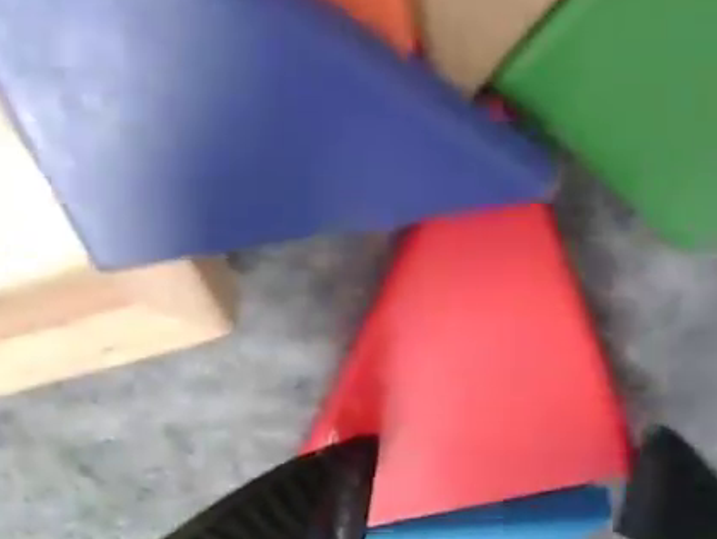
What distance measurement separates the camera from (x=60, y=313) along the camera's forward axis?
10.0 cm

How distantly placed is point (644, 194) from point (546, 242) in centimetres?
1.2

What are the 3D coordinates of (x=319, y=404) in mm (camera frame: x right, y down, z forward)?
(-6, 21, 121)

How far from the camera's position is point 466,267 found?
0.320 ft

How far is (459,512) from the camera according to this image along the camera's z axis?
5.35 inches

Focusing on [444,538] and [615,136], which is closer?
[615,136]

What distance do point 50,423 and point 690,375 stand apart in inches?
3.91

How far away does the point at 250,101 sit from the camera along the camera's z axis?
7.2cm

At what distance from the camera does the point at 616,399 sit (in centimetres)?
11.9

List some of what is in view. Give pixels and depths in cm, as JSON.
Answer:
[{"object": "red triangle", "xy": [481, 365], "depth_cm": 11.0}]

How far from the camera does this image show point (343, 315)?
10.7 centimetres

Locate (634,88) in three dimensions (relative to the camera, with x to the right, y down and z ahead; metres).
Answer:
(0.029, -0.019, 0.081)

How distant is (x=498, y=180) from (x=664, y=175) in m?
0.024

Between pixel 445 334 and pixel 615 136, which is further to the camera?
pixel 445 334

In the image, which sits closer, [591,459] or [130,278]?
[130,278]

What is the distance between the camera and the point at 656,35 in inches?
3.06

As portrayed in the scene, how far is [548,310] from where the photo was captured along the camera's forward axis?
10.2 cm
